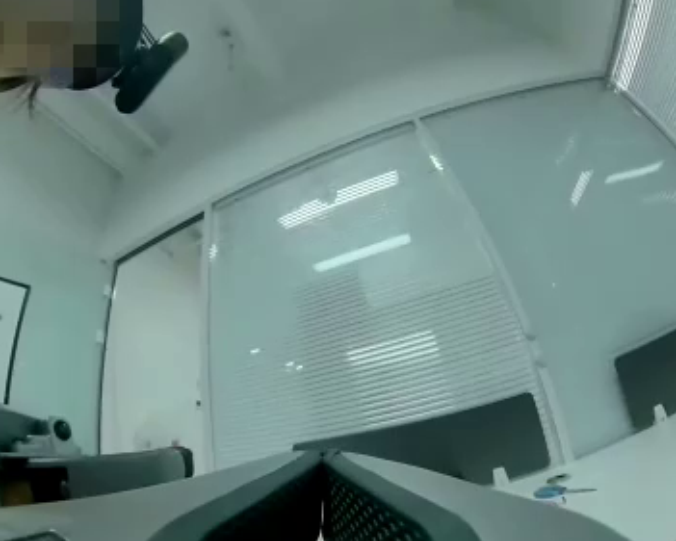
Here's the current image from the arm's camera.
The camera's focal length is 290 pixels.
For the spot at (108,282) versus the spot at (282,79), closer to the camera is the spot at (108,282).
A straight line from the spot at (291,341) to the spot at (282,79) would be 2.04 m long.
The spot at (155,164) appears at a camera distance of 2.15 m.
Between the spot at (390,359) and the spot at (409,206), the one lying at greater depth is the spot at (409,206).
